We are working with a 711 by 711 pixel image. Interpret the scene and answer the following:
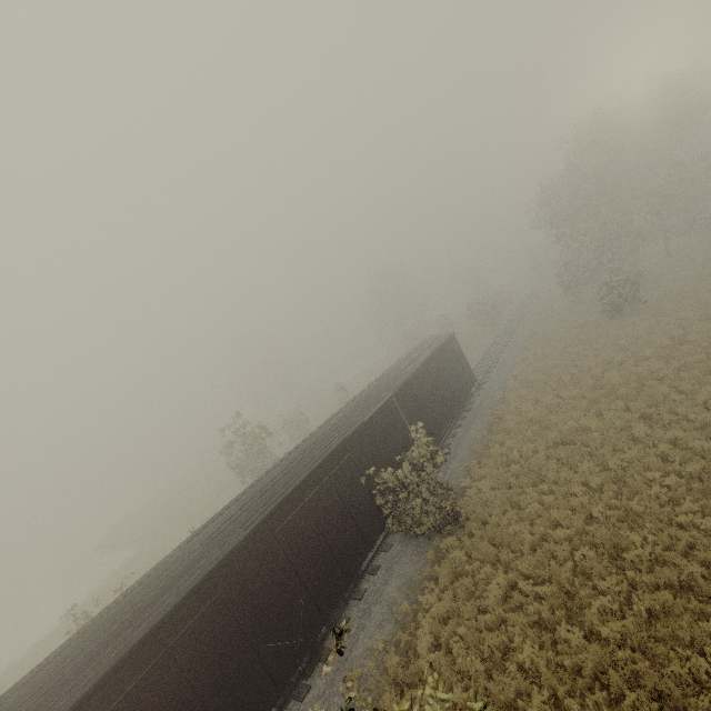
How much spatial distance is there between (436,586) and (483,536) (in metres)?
2.45

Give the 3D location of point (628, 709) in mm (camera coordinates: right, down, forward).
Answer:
(5140, 6668, 6699)

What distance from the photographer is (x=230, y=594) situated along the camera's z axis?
28.6ft

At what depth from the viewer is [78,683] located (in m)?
6.68

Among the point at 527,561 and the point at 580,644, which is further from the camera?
the point at 527,561

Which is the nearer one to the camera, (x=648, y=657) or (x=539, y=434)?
(x=648, y=657)

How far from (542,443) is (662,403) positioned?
465 centimetres

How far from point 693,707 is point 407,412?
1147cm

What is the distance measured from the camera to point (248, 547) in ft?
30.8

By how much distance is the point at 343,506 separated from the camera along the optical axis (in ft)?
39.9

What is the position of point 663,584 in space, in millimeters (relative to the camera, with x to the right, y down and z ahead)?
(7473, 5561, 8617)

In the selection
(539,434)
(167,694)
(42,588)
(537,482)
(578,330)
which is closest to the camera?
(167,694)

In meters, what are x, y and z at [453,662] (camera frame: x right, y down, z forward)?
(2.59, 8.09, 9.36)

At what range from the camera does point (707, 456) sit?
1130 centimetres

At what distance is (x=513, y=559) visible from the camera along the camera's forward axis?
11164 millimetres

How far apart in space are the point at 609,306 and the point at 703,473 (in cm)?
2059

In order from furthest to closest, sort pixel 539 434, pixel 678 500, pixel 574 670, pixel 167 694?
pixel 539 434, pixel 678 500, pixel 574 670, pixel 167 694

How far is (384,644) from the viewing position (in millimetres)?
10336

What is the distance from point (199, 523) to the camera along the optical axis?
97.7 feet

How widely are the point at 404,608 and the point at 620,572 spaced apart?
20.0 ft
